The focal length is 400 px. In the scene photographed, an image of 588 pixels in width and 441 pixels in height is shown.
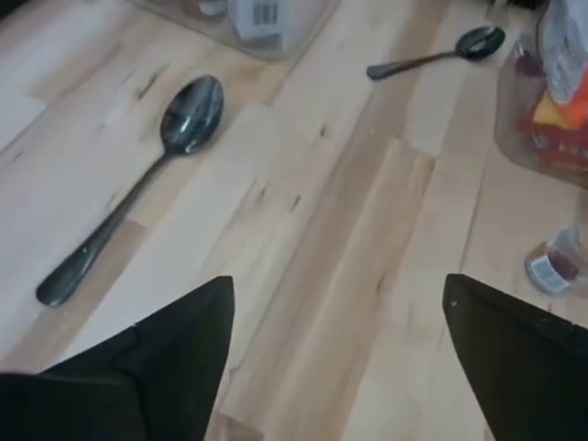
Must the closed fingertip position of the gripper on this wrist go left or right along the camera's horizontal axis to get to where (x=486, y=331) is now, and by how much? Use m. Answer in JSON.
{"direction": "right", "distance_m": 0.027}

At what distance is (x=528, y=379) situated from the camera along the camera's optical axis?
0.07 meters

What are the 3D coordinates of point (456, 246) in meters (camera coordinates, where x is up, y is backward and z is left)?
(-0.021, -0.316, -0.132)

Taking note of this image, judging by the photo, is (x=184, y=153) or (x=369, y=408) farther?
(x=184, y=153)

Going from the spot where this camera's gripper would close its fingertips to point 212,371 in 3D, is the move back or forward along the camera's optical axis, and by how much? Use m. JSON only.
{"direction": "back", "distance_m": 0.021}

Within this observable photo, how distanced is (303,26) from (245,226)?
240mm

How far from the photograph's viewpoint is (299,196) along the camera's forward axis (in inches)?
12.55

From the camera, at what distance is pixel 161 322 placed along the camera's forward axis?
0.08 meters

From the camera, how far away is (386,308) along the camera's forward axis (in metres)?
0.28

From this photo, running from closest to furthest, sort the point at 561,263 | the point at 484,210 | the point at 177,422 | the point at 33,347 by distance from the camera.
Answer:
the point at 177,422 → the point at 33,347 → the point at 561,263 → the point at 484,210

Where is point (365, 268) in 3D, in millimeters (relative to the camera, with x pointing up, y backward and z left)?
(-36, -297, -54)

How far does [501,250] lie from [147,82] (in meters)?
0.33

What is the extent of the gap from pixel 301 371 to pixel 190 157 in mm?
185

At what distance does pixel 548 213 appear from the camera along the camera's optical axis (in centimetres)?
34.4

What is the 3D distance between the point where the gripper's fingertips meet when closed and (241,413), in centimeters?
17.1

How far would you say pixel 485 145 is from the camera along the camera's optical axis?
0.37m

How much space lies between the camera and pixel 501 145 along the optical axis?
372 millimetres

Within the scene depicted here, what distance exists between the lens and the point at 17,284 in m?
0.26

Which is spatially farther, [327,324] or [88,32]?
[88,32]

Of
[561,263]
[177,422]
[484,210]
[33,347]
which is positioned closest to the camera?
[177,422]

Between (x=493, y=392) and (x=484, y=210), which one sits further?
(x=484, y=210)

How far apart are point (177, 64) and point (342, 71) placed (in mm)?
157

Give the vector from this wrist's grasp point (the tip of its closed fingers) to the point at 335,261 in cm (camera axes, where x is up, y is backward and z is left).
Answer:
(-1.1, -18.8, -1.6)

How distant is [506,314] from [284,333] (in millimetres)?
204

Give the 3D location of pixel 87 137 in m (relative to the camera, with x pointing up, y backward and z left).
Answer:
(0.065, -0.318, 0.162)

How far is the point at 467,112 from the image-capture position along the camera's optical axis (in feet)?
1.28

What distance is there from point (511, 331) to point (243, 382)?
206 mm
